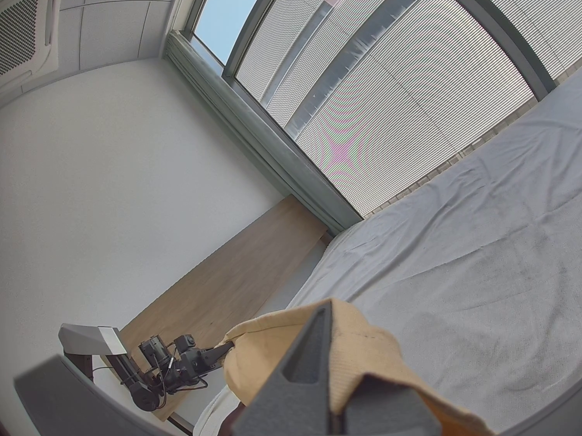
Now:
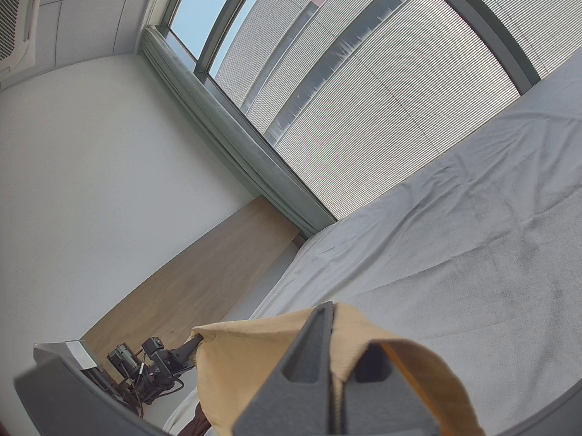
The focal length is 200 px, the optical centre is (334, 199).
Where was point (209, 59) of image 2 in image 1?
[237, 63]
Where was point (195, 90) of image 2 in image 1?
[225, 93]
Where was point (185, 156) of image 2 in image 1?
[217, 157]
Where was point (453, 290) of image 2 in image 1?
[483, 272]
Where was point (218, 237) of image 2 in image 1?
[253, 234]
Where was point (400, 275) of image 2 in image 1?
[436, 263]
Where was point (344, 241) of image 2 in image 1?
[375, 237]
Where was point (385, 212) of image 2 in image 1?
[414, 210]
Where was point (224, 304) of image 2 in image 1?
[260, 296]
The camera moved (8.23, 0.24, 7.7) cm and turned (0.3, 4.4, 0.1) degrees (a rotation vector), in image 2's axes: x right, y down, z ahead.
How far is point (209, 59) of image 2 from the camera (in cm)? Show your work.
In image 1: (237, 63)
Lens distortion: too large to triangulate
Depth by eye ≈ 124.3 cm
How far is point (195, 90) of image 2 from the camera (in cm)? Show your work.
In image 1: (225, 93)
Lens distortion: too large to triangulate
Depth by eye ≈ 116.5 cm
